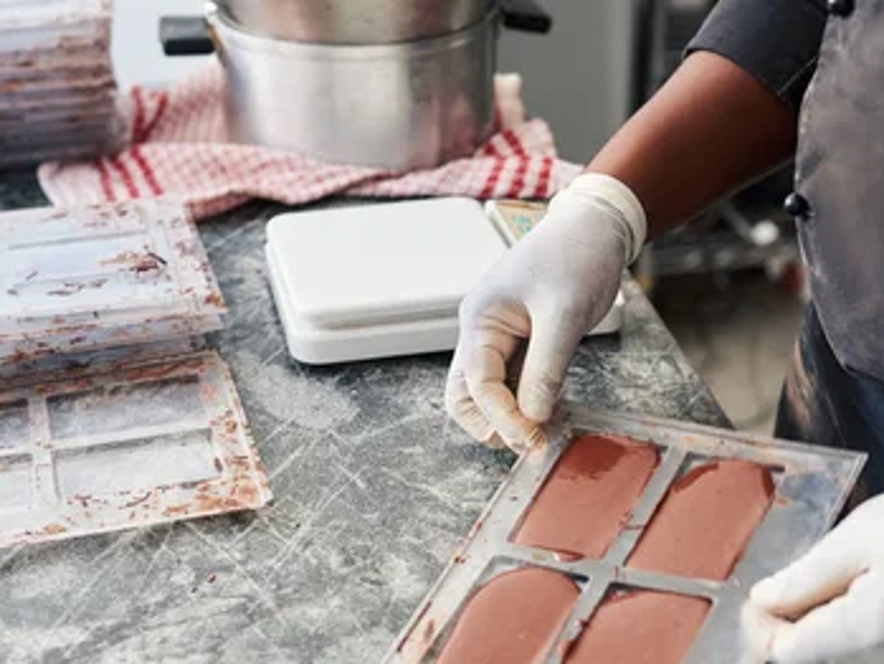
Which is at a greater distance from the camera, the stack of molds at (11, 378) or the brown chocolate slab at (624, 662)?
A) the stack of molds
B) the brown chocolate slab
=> A
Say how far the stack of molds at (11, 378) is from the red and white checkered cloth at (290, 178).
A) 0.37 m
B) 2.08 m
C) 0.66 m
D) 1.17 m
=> A
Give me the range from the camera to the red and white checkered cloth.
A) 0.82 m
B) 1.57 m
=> B
